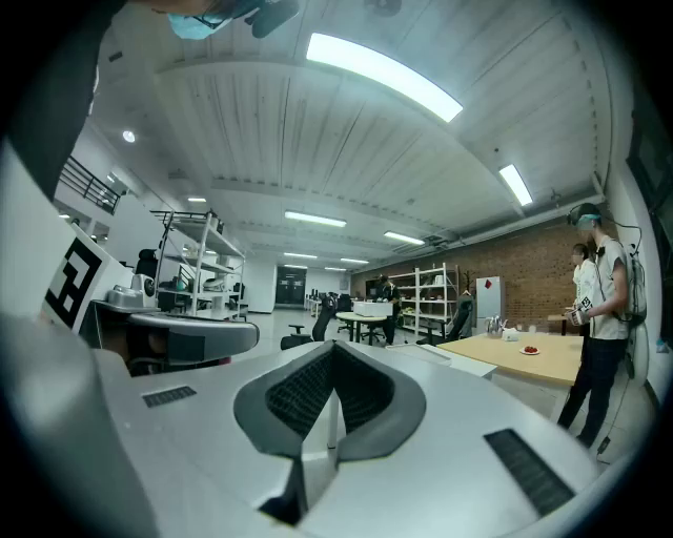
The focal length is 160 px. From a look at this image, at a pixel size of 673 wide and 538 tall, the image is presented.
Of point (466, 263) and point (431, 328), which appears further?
point (466, 263)

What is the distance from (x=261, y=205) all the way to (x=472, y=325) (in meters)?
5.32

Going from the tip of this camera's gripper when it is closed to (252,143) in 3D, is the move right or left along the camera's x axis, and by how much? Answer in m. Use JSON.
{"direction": "left", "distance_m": 1.021}

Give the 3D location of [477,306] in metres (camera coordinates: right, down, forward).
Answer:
(2.988, 0.887, 2.629)

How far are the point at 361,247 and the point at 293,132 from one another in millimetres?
3945

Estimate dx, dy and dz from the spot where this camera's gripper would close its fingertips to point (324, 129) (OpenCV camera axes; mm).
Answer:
(-117, -1530, 1331)

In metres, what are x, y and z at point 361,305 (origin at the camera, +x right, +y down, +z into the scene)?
(0.480, 0.775, 2.920)

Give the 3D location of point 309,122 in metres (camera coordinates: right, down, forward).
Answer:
(-0.275, -1.502, 1.341)

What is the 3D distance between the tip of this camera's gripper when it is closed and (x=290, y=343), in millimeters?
2103

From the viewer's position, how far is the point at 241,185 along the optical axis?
2261mm

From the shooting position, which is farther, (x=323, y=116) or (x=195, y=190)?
(x=195, y=190)

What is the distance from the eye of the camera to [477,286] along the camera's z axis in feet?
8.85

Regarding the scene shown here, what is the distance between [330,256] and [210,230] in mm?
4617

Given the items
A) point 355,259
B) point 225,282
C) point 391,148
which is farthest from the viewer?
point 355,259

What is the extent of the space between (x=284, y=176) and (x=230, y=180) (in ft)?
3.17

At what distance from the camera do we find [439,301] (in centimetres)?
364.0

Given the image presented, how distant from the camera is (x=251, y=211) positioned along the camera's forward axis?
337.2cm

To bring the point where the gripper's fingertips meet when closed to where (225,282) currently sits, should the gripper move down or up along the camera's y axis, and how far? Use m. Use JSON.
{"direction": "down", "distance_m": 0.355}

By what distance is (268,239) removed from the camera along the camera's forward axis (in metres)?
5.15

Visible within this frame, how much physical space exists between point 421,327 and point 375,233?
3087mm

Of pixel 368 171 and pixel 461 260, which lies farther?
pixel 461 260

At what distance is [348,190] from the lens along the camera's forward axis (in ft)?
8.46

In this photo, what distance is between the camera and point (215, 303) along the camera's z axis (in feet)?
9.81

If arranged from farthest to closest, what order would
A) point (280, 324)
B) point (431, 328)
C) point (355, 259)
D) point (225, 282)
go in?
point (355, 259), point (280, 324), point (225, 282), point (431, 328)

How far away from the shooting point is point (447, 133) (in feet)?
3.61

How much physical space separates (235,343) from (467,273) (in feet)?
14.28

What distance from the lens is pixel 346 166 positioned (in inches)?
78.98
